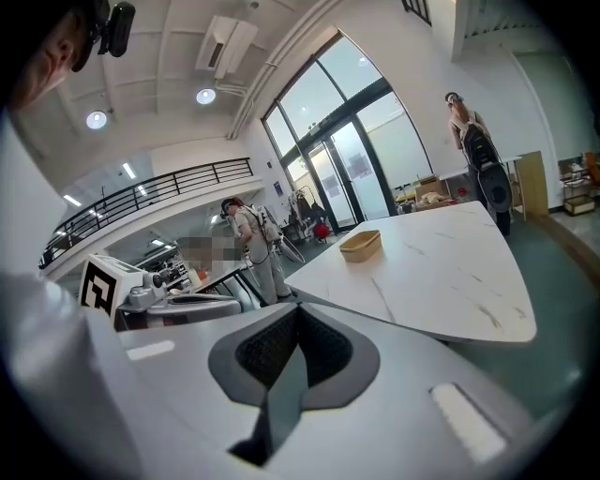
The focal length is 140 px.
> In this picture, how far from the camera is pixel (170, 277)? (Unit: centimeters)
291.2
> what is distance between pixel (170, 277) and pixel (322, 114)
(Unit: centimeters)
564.4
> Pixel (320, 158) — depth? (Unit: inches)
134.9
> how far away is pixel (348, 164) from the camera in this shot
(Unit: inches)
118.6
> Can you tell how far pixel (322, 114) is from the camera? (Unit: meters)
2.769
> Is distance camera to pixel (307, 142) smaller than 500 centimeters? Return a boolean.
true
